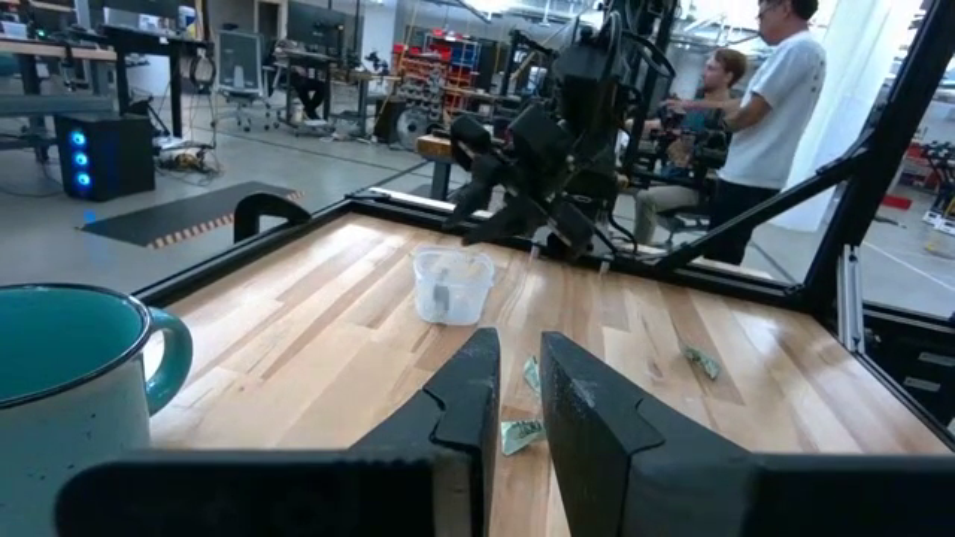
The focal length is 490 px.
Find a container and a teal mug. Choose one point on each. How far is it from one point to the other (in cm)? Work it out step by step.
Container: pixel (458, 306), depth ~ 49.5 cm
Teal mug: pixel (81, 400), depth ~ 21.1 cm
Gap in the image plane ~ 15.5 cm
Depth gap = 49.5 - 21.1 = 28.4 cm
Total distance = sqrt(gap in the image plane**2 + depth gap**2) = sqrt(15.5**2 + 28.4**2) = 32.4 cm
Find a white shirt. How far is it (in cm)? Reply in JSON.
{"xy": [787, 81], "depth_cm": 190.7}
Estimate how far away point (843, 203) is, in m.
0.65
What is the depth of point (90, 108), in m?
3.16
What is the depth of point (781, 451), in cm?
39.6
